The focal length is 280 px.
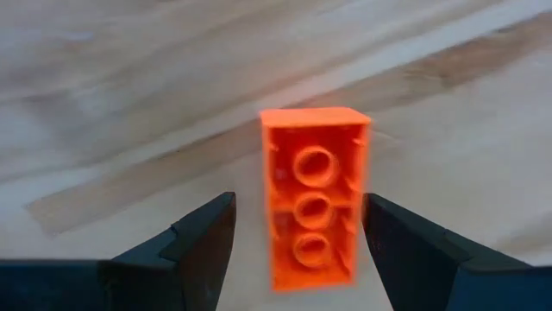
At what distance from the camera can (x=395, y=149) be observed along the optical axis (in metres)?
0.115

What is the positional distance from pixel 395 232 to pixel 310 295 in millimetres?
75

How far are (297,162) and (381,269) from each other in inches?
1.74

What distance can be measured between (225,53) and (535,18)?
11.4 cm

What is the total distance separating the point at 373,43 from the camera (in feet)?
0.324

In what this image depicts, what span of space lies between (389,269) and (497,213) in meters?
0.086

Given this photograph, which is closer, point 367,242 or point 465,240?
point 465,240

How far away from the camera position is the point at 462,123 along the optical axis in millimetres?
114

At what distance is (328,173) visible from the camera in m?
0.093

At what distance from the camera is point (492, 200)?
0.426 feet

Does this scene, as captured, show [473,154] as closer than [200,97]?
No

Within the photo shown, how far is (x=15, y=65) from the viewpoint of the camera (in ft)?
0.289

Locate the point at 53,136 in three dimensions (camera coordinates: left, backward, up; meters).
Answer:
(0.079, -0.097, 0.007)

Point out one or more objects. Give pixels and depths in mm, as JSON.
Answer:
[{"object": "orange block", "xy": [314, 206], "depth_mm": 98}]

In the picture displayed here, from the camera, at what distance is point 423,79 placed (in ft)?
0.346

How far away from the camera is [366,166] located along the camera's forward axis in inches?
4.56

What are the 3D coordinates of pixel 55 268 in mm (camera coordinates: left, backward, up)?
(28, -35, -14)
